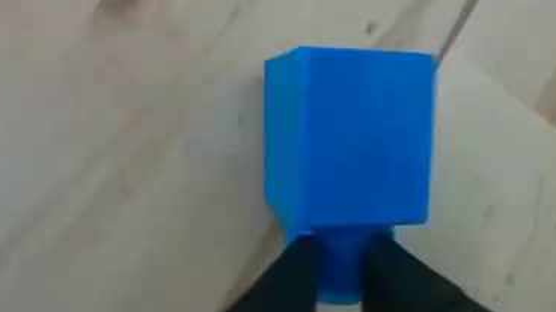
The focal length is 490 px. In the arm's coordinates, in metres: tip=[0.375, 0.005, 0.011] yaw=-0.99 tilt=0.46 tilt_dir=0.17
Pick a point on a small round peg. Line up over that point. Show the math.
Small round peg: at (341, 266)
Where the gripper would land: (309, 243)
Error right in the picture: about -0.001 m
Error up in the picture: about -0.002 m
Picture right, in the arm's axes = (cos(yaw), sin(yaw)) = (cos(-0.99), sin(-0.99)) = (0.549, -0.836)
Picture up, in the arm's axes = (-sin(yaw), cos(yaw)) = (0.836, 0.549)
Move = error right * picture right + error up * picture up = -0.001 * (0.549, -0.836) + (-0.002) * (0.836, 0.549) = (-0.002, 0.000) m
Goal = tip + move = (0.375, 0.005) + (-0.002, 0.000) = (0.373, 0.005) m
Distance to move = sqrt((-0.002)^2 + 0.000^2) = 0.002 m
Lined up to begin with (within 0.02 m)? 0.002 < 0.02, so yes
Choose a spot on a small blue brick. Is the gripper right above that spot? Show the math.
Small blue brick: at (348, 139)
Where the gripper would land: (309, 243)
Error right in the picture: about -0.001 m
Error up in the picture: about 0.024 m
Picture right, in the arm's axes = (cos(yaw), sin(yaw)) = (cos(-0.99), sin(-0.99)) = (0.549, -0.836)
Picture up, in the arm's axes = (-sin(yaw), cos(yaw)) = (0.836, 0.549)
Move = error right * picture right + error up * picture up = -0.001 * (0.549, -0.836) + 0.024 * (0.836, 0.549) = (0.020, 0.014) m
Goal = tip + move = (0.375, 0.005) + (0.020, 0.014) = (0.395, 0.019) m
Distance to move = sqrt(0.020^2 + 0.014^2) = 0.024 m
Lined up (within 0.02 m)? 0.024 >= 0.02, so no
